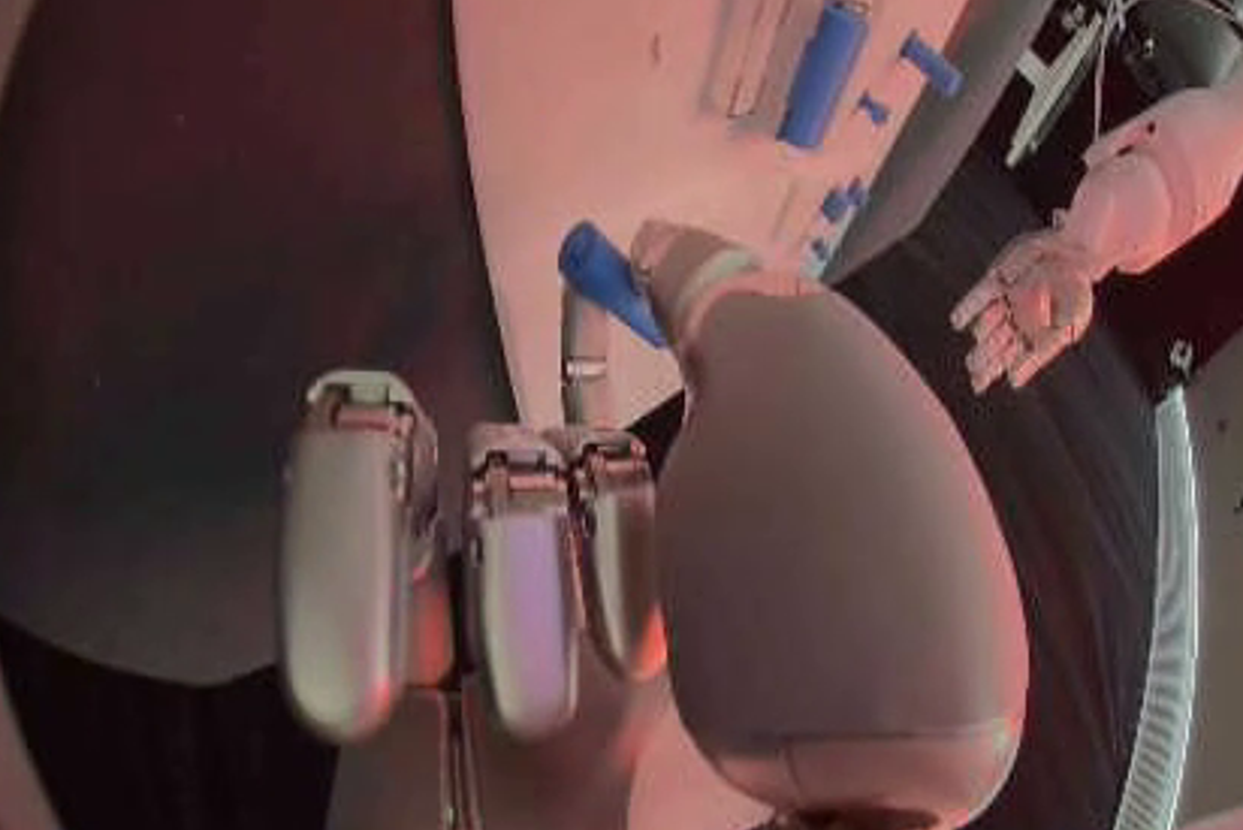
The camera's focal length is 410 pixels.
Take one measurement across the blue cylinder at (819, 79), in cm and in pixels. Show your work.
Physical size ≈ 6.4 cm
Edge pixels: (794, 142), (852, 3)
Apparent size = √((852 − 794)² + (142 − 3)²) = 151 px
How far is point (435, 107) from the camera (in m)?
0.103
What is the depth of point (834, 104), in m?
0.179
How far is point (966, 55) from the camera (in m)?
0.311
